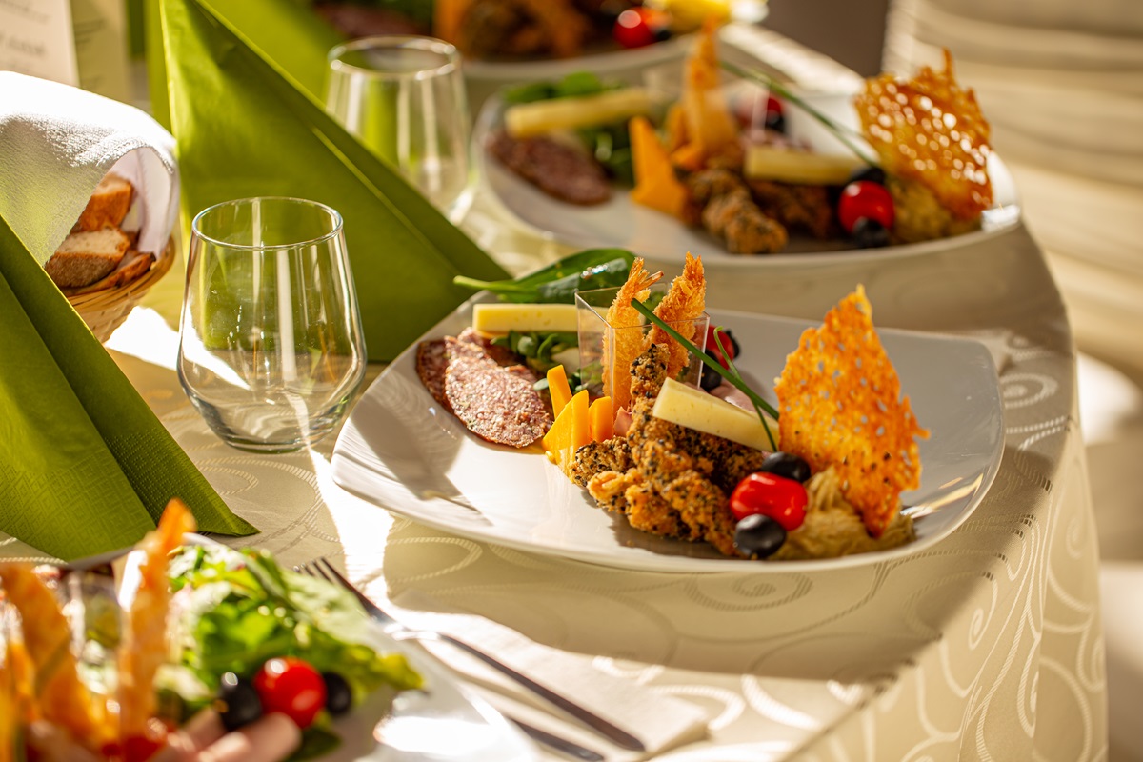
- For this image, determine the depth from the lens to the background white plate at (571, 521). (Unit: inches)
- It's about 29.0 inches away.
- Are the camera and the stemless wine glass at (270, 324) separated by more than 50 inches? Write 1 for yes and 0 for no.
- 0
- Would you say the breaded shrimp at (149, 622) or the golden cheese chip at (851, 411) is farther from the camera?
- The golden cheese chip is further away.
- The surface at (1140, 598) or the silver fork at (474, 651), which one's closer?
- The silver fork at (474, 651) is closer to the camera.
